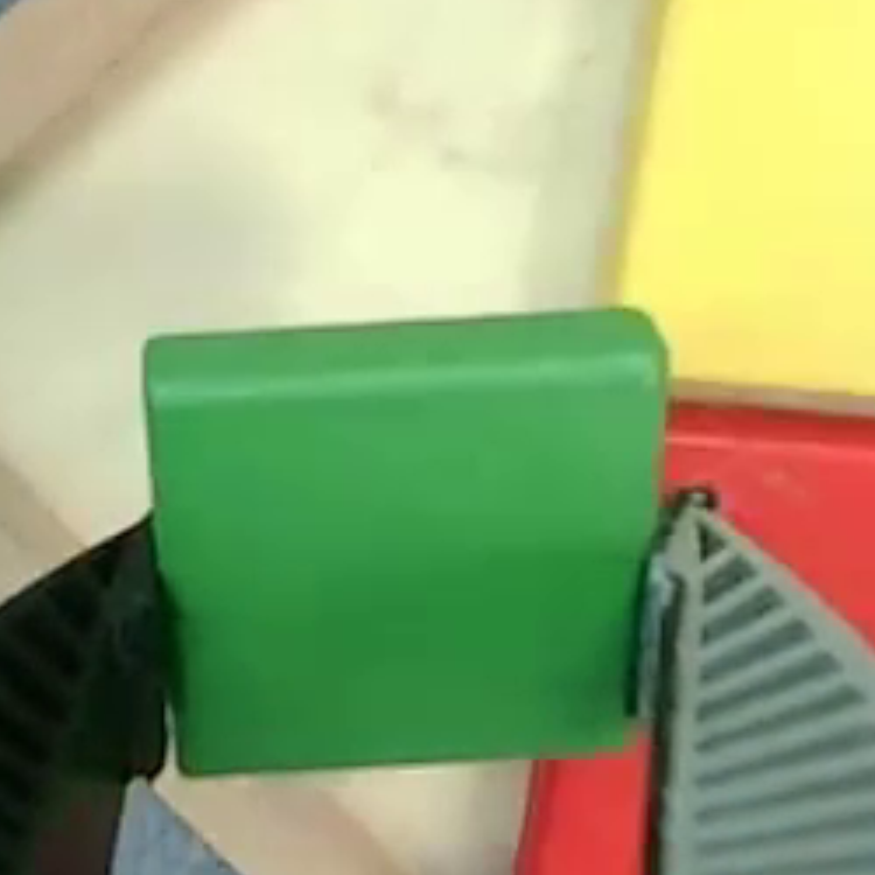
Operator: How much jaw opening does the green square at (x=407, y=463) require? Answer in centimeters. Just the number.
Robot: 3.7
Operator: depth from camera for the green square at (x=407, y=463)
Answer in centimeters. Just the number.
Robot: 11.6
